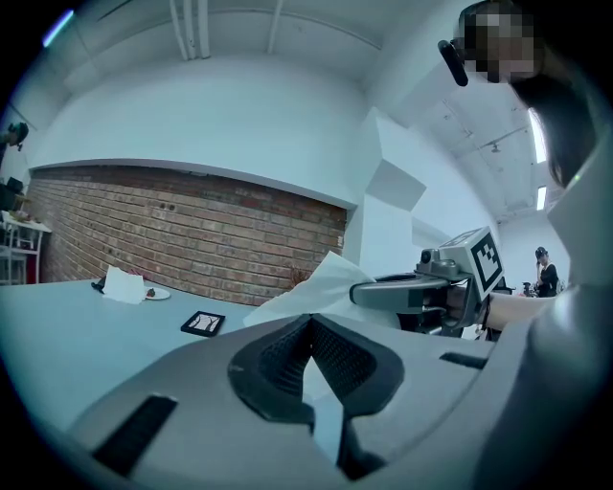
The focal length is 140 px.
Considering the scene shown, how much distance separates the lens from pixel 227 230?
73.0 cm

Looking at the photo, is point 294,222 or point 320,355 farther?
point 294,222

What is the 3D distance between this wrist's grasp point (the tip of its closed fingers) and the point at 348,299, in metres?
0.064

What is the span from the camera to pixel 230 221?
739 mm

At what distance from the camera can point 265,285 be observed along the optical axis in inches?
29.75

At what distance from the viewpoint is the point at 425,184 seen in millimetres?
739

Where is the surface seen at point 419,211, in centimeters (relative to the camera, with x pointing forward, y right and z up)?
(96.2, 88.1, 26.2)

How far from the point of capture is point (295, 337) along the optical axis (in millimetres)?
84

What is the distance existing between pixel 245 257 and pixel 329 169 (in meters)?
0.693

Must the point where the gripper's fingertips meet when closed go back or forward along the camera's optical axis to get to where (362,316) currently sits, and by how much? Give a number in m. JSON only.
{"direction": "forward", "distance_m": 0.042}

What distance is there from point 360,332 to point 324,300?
0.091m

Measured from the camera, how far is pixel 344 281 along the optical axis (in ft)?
0.518

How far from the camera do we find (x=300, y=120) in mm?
779

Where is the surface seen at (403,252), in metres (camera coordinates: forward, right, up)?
(0.805, 0.601, -0.050)

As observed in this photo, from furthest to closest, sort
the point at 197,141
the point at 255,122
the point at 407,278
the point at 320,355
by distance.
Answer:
the point at 255,122
the point at 197,141
the point at 407,278
the point at 320,355

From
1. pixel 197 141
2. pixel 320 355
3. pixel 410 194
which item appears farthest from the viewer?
pixel 410 194

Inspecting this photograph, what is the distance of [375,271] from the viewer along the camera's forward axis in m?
0.732

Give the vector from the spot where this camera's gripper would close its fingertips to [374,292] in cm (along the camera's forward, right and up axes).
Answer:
(3.1, 6.3, 0.2)

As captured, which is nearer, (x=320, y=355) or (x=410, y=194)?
(x=320, y=355)

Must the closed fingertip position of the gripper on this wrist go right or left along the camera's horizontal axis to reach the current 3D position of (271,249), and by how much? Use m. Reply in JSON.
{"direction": "left", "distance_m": 0.206}

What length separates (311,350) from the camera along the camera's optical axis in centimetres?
9.8

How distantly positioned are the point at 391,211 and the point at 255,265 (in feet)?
2.840

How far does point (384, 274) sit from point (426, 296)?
70.9cm

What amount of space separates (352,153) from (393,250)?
0.685 meters

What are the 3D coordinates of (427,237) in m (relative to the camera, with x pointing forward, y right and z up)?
(1.173, 1.173, 0.062)

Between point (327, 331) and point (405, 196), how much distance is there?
3.287 ft

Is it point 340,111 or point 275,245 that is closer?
point 275,245
